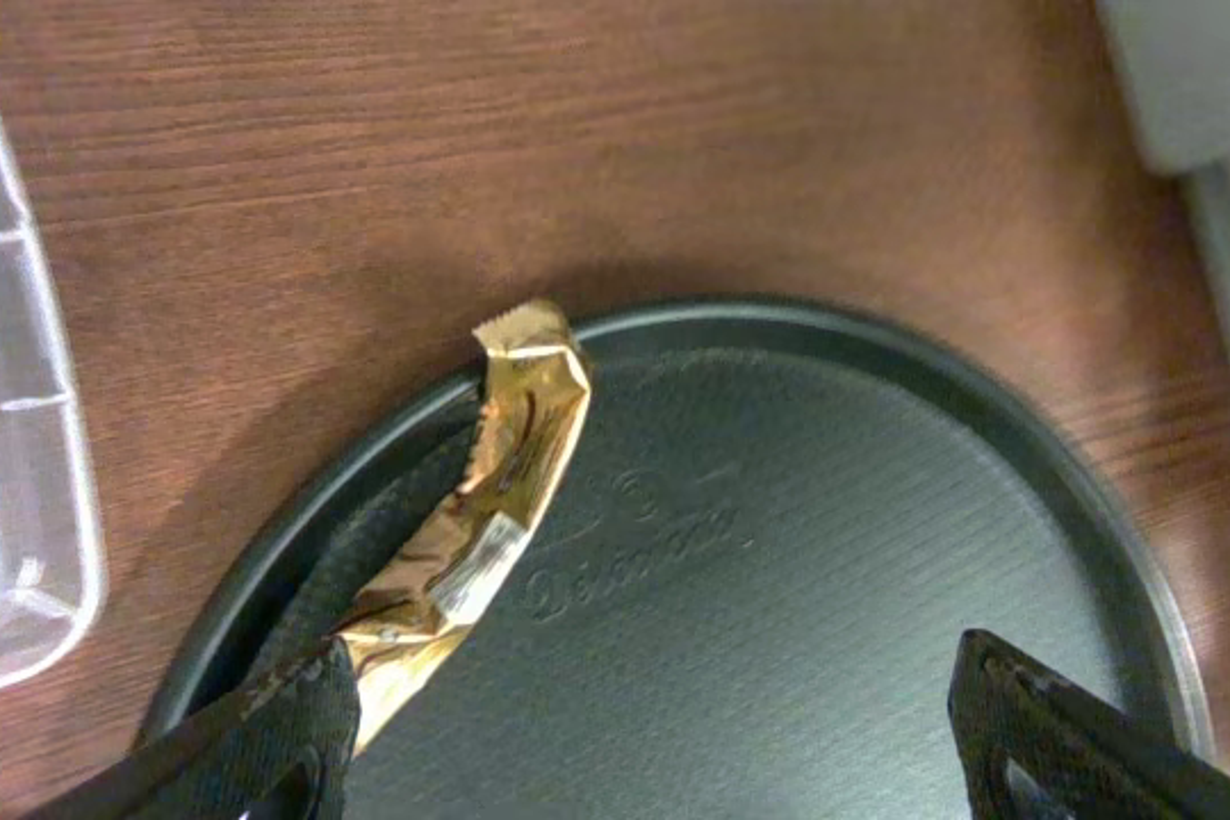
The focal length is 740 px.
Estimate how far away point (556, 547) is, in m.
0.236
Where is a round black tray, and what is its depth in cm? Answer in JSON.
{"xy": [827, 509], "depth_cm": 26.2}
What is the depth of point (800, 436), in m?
0.261
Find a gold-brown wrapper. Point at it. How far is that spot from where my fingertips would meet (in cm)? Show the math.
Where the fingertips would meet: pixel (649, 674), depth ≈ 9.5 cm
Gold-brown wrapper: pixel (422, 602), depth ≈ 19.9 cm
Forward = object depth - fingertip depth = 19.9 - 9.5 = 10.4 cm
Right of the fingertips ≈ -6.2 cm
Down from the fingertips ≈ 1.7 cm
Distance = √(forward² + right² + down²) = √(10.4² + (-6.2)² + 1.7²) = 12.2 cm
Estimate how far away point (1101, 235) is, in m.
0.310
